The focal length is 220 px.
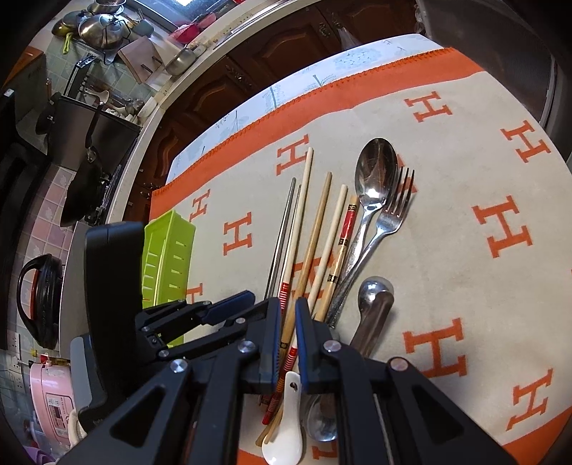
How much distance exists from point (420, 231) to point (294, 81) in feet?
1.144

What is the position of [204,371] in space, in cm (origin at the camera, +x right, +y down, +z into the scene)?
(-3.0, 4.6, 6.7)

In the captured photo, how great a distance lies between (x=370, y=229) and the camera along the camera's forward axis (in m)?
0.170

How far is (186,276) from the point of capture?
0.285m

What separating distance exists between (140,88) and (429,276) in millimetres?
1205

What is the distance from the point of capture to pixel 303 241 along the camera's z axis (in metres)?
0.203

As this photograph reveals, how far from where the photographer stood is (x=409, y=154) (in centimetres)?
16.6

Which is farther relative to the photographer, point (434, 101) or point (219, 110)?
point (219, 110)

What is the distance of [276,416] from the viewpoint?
155 mm

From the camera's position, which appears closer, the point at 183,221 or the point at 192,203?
the point at 183,221

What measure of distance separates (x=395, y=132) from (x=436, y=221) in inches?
4.05

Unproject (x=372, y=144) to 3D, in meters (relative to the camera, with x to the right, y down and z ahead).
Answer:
(0.074, -0.088, 0.164)

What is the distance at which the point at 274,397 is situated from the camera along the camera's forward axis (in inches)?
6.43

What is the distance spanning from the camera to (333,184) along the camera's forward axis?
0.203m

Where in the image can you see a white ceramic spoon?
(286, 429)

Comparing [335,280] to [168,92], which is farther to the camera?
[168,92]

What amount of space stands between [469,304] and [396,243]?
0.076 meters

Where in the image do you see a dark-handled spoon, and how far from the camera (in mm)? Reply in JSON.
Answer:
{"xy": [374, 311], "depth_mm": 121}

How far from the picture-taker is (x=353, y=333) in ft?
0.499
